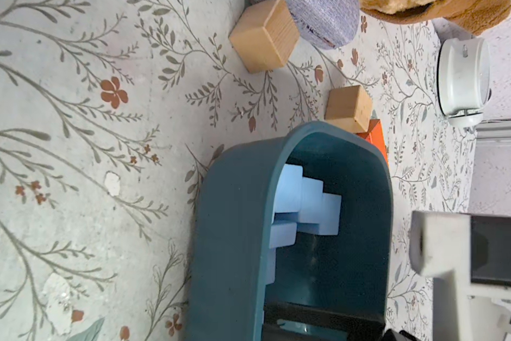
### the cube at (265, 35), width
4.1 cm

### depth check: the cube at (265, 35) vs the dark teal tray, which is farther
The dark teal tray

